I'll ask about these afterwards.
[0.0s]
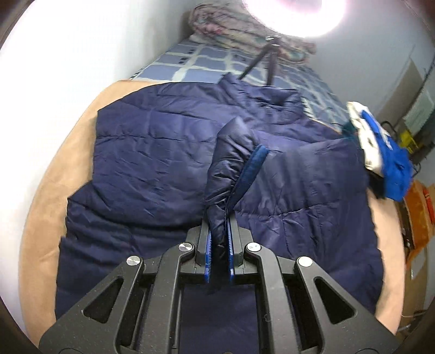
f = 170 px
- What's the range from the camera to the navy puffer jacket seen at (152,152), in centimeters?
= 22.7
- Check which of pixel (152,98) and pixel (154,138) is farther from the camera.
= pixel (152,98)
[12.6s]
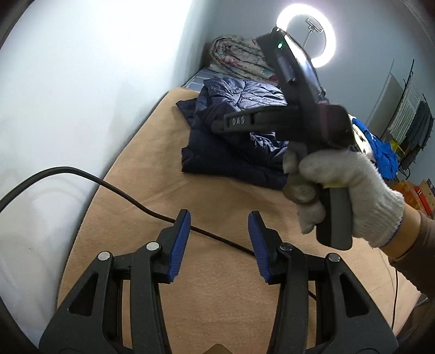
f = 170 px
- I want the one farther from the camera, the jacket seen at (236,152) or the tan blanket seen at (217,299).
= jacket
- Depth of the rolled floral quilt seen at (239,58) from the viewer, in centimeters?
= 91.6
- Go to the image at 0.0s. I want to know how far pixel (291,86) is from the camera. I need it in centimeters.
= 61.8
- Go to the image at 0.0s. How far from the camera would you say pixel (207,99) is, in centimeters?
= 33.0
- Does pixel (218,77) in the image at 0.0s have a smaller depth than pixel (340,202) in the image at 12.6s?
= No
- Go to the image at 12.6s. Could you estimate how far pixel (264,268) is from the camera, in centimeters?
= 6.8
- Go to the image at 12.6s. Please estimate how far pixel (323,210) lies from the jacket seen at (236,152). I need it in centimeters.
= 15.5
